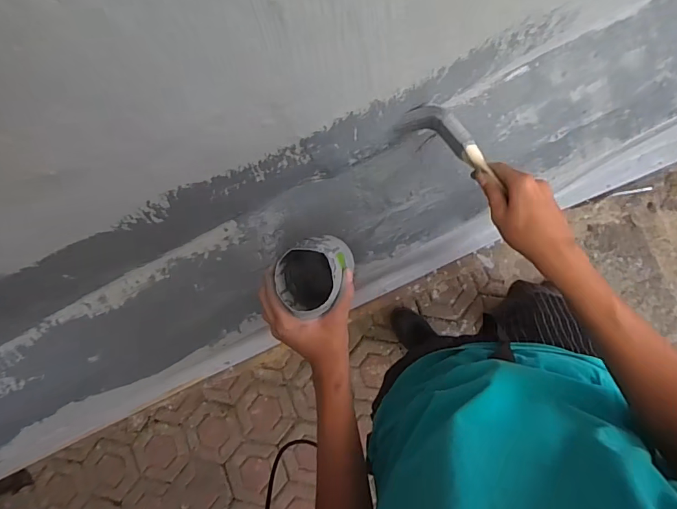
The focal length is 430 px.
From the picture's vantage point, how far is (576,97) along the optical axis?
0.577 metres

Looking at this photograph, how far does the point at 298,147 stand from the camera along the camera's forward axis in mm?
453

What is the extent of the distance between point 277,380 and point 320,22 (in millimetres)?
1380

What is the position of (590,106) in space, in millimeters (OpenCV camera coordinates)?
(337, -198, 578)

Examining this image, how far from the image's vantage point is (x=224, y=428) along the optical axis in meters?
1.598

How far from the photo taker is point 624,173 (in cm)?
128.8

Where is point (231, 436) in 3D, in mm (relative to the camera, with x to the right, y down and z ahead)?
(-393, 666, 1598)

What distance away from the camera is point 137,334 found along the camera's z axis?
0.660 meters

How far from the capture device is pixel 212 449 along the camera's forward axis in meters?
1.604

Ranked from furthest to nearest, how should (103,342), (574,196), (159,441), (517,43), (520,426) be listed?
(159,441) > (574,196) > (103,342) > (517,43) > (520,426)

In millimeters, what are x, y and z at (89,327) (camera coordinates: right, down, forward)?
(-379, 110, 661)

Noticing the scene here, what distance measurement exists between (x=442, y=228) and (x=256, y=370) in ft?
3.749

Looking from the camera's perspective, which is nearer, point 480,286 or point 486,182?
point 486,182

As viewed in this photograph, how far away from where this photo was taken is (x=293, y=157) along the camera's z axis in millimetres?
473

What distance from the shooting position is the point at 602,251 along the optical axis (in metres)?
1.377

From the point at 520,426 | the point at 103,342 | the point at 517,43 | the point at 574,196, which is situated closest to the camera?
the point at 520,426

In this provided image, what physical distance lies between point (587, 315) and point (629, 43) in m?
0.391

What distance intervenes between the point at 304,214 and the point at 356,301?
84.5cm

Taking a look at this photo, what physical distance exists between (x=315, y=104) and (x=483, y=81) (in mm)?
270

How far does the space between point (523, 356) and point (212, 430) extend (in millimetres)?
1388

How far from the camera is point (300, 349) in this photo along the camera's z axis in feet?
1.602

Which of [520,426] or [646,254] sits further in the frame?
[646,254]

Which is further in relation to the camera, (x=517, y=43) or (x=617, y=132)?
(x=617, y=132)
